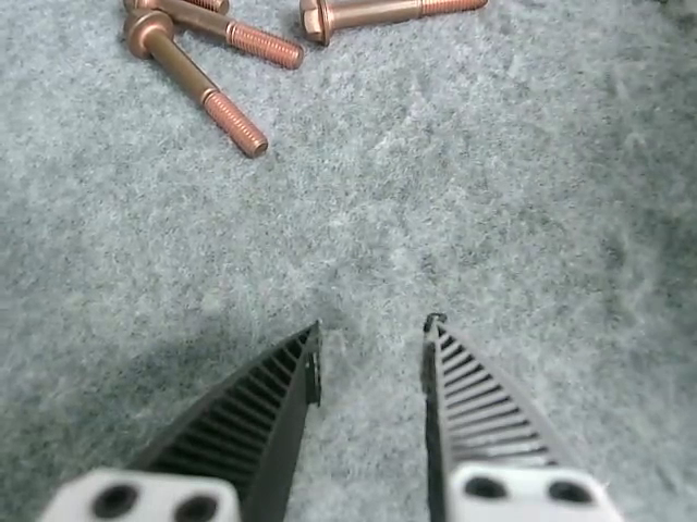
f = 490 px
camera-to-spot at pixel (257, 347) distance (centimeters)	16.5
the spot at pixel (101, 139) distance from viewpoint (centimeters)	19.2
depth to the spot at pixel (59, 340) (centimeters)	17.0
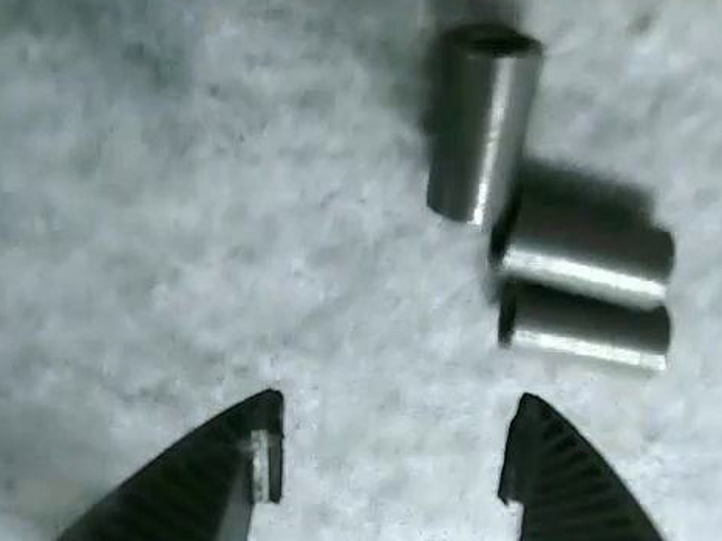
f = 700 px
camera-to-spot at pixel (370, 105) distance (centimeters)	15.1
the spot at pixel (484, 119) distance from viewpoint (centimeters)	14.0
depth to the spot at pixel (195, 524) (centimeters)	9.2
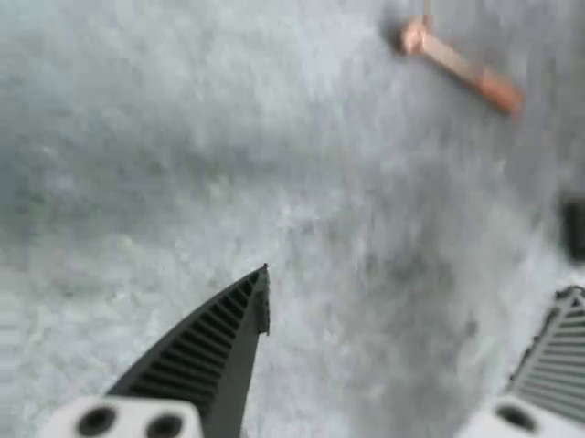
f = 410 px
camera-to-spot at pixel (165, 223) distance (centimeters)	16.7
the spot at pixel (305, 188) distance from viewpoint (centimeters)	18.4
depth to the spot at pixel (179, 163) (centimeters)	17.0
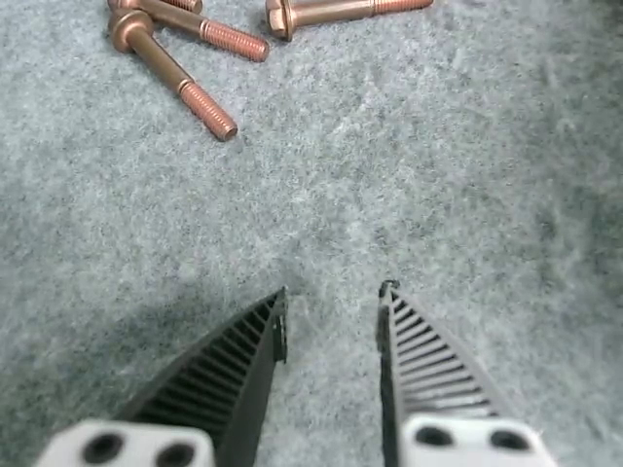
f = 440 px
camera-to-spot at pixel (436, 236) distance (centimeters)	16.7
the spot at pixel (545, 298) distance from viewpoint (centimeters)	15.8
depth to the spot at pixel (591, 140) (centimeters)	17.4
